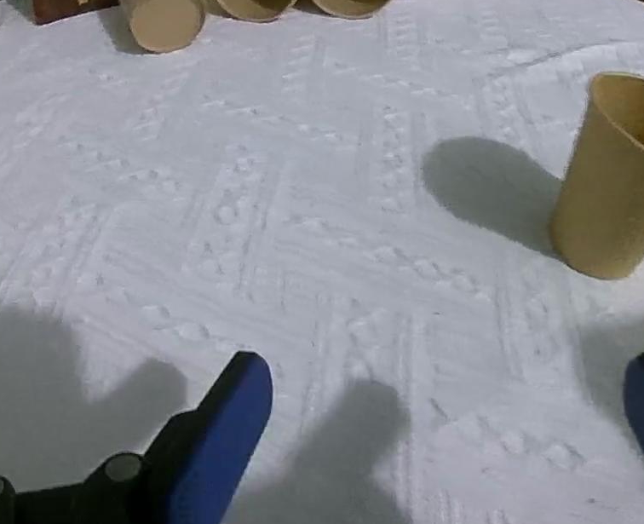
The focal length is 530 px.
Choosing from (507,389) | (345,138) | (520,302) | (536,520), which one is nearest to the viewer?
(536,520)

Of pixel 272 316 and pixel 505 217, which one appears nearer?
pixel 272 316

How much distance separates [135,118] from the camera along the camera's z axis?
0.290m

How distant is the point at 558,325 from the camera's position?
8.25 inches

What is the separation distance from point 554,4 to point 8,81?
50.2cm

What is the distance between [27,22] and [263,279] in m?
0.353

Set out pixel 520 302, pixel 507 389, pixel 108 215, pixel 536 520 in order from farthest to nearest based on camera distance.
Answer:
pixel 108 215
pixel 520 302
pixel 507 389
pixel 536 520

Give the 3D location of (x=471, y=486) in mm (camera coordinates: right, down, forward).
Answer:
(48, 79, 166)

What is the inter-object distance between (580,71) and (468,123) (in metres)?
0.142

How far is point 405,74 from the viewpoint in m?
0.333

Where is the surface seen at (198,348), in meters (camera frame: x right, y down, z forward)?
(-0.049, 0.033, 0.199)

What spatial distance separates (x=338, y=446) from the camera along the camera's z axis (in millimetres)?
176

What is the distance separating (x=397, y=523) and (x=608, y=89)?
7.81 inches

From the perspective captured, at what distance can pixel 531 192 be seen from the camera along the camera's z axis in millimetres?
264

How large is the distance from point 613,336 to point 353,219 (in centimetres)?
13.2

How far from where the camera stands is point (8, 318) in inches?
7.84

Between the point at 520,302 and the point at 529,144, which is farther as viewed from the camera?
the point at 529,144

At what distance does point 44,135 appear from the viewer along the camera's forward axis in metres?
0.277

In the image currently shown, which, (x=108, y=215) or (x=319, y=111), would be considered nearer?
(x=108, y=215)

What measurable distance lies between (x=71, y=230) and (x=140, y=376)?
3.45 inches

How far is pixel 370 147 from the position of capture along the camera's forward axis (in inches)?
11.06

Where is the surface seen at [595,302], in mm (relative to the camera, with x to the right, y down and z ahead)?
(124, 21, 217)

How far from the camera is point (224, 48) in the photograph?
346mm
